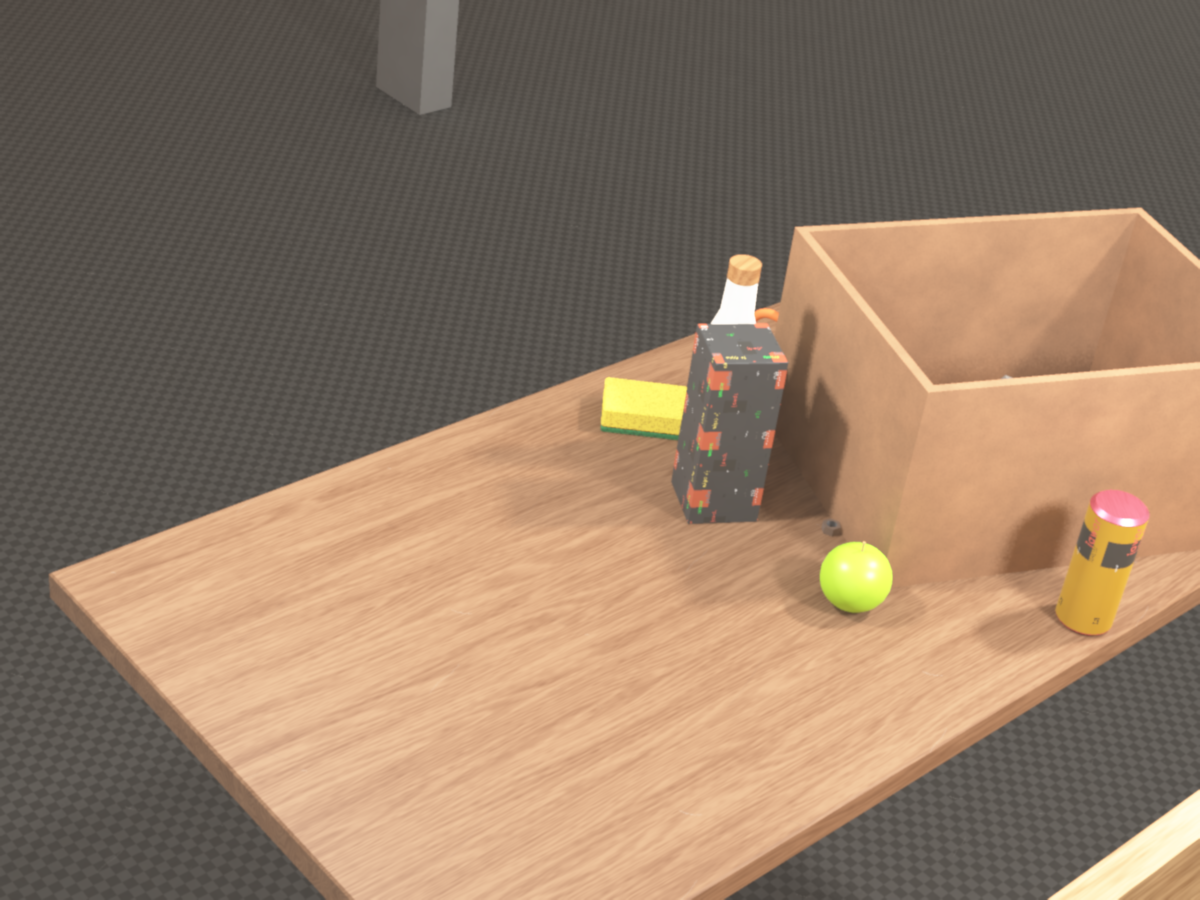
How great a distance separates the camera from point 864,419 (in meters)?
1.782

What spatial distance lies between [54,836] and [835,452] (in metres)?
1.315

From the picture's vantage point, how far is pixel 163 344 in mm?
3606

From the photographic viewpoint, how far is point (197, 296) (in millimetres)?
3762

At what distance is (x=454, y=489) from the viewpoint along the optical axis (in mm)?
1838

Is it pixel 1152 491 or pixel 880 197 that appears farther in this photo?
pixel 880 197

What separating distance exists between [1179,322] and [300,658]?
0.962 metres

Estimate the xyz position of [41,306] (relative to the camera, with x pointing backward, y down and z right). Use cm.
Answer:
(-366.7, -27.5, -107.2)

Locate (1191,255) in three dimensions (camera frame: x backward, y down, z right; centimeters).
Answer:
(-193.7, -19.7, 60.0)

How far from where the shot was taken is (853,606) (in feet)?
5.661

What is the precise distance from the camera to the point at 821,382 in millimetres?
1864

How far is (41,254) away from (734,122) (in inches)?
69.18

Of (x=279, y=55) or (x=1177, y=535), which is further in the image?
(x=279, y=55)

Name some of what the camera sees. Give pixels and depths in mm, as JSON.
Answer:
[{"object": "box", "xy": [728, 422], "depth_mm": 1772}, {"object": "sponge", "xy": [642, 408], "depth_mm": 1940}]

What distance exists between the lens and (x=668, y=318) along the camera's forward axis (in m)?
3.899

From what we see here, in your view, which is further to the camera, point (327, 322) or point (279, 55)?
point (279, 55)

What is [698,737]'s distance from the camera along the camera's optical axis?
1590 mm

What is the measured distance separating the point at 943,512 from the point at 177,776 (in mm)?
1370
